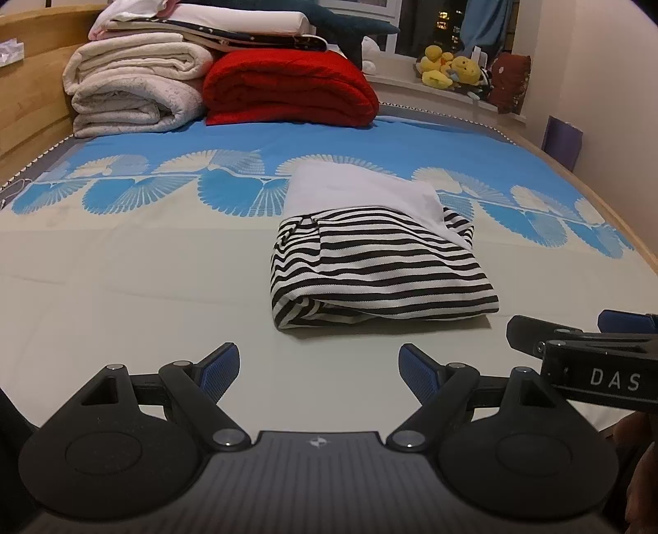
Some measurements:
What's the range from the camera to the bed sheet at pixel 123,288?
1. 19.0 cm
2. 33.9 cm
2. 33.9 cm
Compare the depth of the folded garment at pixel 378,267 and the red blanket at pixel 288,90; which is closer to the camera?
1. the folded garment
2. the red blanket
1. the folded garment
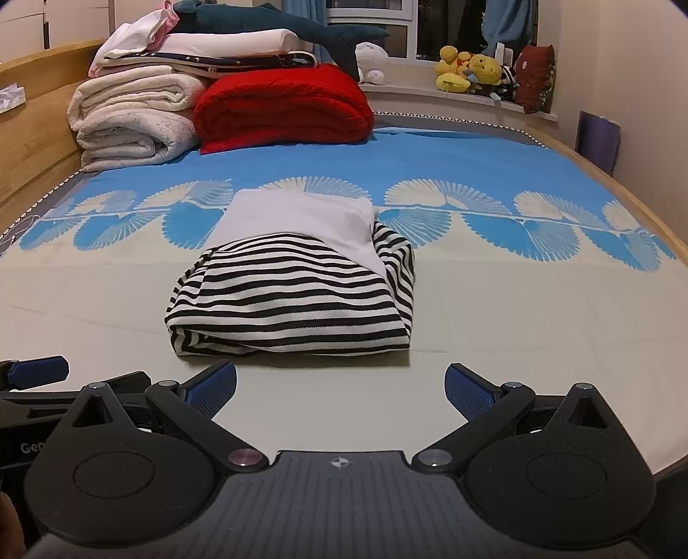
What's the range from the camera to the folded garment at pixel 293,301?
1. 31.4 cm
2. 48.7 cm
1. 31.4 cm
Compare the depth of pixel 130,256 and pixel 471,50; which is closer to the camera?
1. pixel 130,256
2. pixel 471,50
1. pixel 130,256
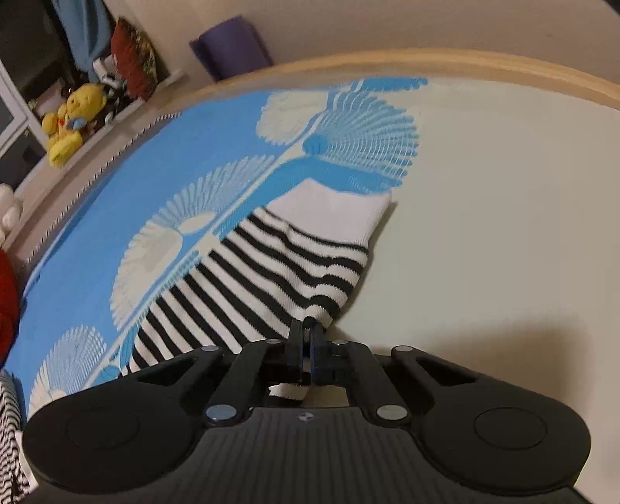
What's the range from the camera to the wooden bed rail at pixel 465,65?
1. 193.6 cm
2. 100.1 cm
3. 26.7 cm
4. 51.7 cm
3. 26.7 cm
Compare the depth of pixel 254,251 and pixel 212,244; which is closer to the camera?
1. pixel 212,244
2. pixel 254,251
2. pixel 254,251
